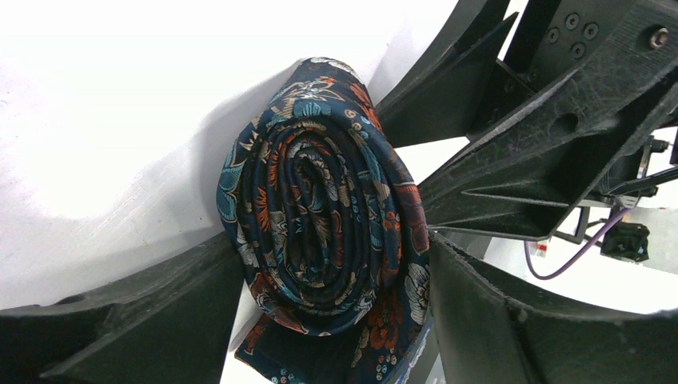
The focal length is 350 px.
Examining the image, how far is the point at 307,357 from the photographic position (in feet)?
0.480

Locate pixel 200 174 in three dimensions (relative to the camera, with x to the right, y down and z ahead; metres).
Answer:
(-0.055, -0.009, 0.133)

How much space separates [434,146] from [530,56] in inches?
5.05

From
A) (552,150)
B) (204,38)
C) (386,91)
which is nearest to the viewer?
(204,38)

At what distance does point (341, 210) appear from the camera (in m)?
0.125

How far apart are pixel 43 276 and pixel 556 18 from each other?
21.1 cm

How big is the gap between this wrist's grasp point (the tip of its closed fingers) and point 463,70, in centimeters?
10.3

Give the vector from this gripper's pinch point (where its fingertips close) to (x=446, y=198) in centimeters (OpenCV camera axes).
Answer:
(4.9, -1.6, 0.0)

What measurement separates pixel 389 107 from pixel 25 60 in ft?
0.432

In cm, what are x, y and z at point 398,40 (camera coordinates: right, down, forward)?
(3.5, -9.9, 21.9)

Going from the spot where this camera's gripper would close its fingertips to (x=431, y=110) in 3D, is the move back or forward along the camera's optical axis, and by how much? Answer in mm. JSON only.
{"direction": "forward", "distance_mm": 28}

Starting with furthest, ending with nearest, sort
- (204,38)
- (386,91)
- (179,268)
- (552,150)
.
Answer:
(386,91)
(552,150)
(204,38)
(179,268)

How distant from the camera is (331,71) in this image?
149 mm

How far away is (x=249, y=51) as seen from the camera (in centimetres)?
13.9

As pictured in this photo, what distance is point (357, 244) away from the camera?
0.127 m

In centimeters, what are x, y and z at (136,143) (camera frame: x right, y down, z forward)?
(-6.8, -1.7, 11.3)

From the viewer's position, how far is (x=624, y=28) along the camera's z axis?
112 millimetres

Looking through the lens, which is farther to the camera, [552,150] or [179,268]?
[552,150]

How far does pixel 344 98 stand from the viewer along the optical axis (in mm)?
121

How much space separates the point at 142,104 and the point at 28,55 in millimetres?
29

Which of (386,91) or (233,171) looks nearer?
(233,171)

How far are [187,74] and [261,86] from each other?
0.033 m

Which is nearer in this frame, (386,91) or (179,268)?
(179,268)

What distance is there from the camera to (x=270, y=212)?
0.412 feet

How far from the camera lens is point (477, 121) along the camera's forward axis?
7.89 inches

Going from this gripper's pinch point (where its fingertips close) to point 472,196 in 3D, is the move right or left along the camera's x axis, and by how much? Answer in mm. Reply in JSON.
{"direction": "right", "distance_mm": 61}

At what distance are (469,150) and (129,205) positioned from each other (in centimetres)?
12.8
